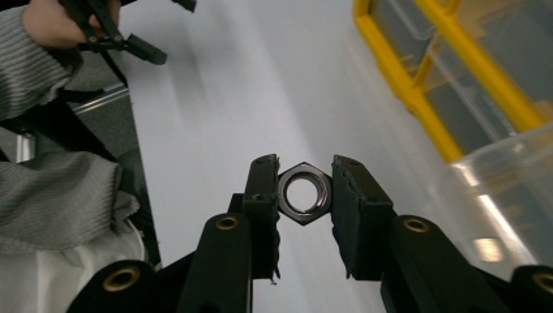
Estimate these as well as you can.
Operator: Depth to the dark metal hex nut at (303, 194), please. In m, please.
Robot: 0.310 meters
Operator: Distance from camera: which is greater, pixel (142, 231) or pixel (463, 158)?
Robot: pixel (142, 231)
Operator: If I'm looking through this camera, how far away is pixel (264, 115)? In m, please.
Robot: 0.357 meters
Operator: Is the distance from the camera to pixel (518, 148) smaller than the distance from the camera to pixel (412, 55)?
Robot: yes
Operator: What is the range offset of pixel (69, 97) behind pixel (441, 16)? In m, please.
Robot: 1.045 meters
Operator: What's the spatial distance between the dark metal hex nut at (303, 194) and pixel (441, 16)? In m, please.
Robot: 0.203 meters
Operator: Find the distance between pixel (518, 148) and pixel (142, 231). In m, please.
Robot: 0.469 meters
Operator: What is the distance between pixel (463, 158) and pixel (412, 55), measured point to point? In m, please.
Robot: 0.228 meters
